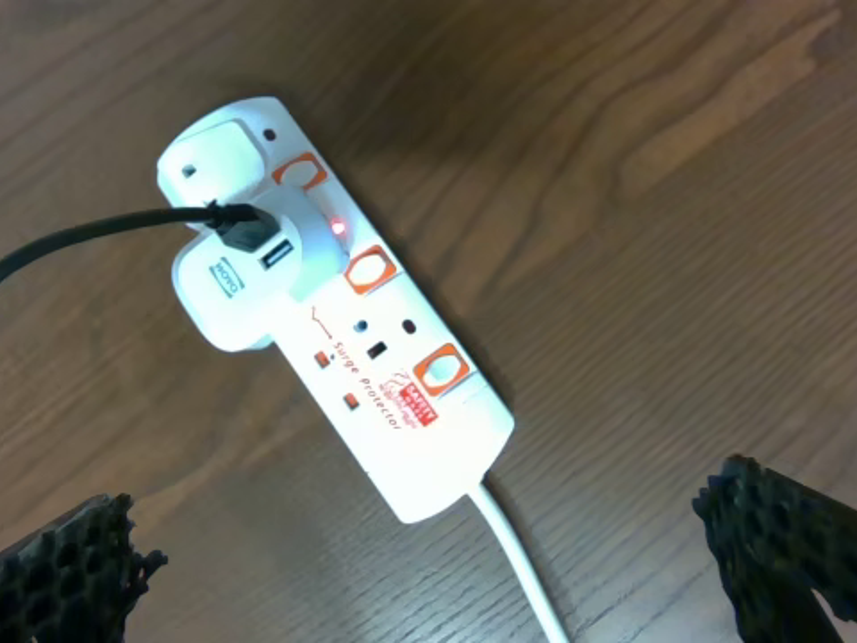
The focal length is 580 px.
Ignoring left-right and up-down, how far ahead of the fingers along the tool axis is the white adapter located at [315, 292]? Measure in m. 0.149m
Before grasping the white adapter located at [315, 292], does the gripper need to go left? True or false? true
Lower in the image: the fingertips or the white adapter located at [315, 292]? the fingertips
